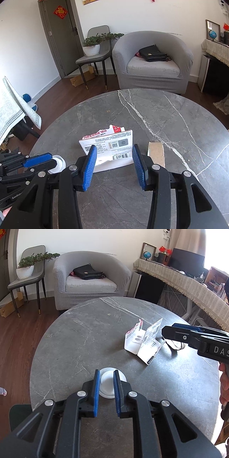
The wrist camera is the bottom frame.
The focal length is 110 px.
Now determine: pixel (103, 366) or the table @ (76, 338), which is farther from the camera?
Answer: The table @ (76, 338)
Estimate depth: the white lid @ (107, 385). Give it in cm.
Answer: 12cm
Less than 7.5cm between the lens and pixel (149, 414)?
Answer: Yes
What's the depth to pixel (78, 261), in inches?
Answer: 38in
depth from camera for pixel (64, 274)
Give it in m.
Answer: 0.69m
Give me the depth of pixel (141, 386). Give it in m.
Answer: 0.14m
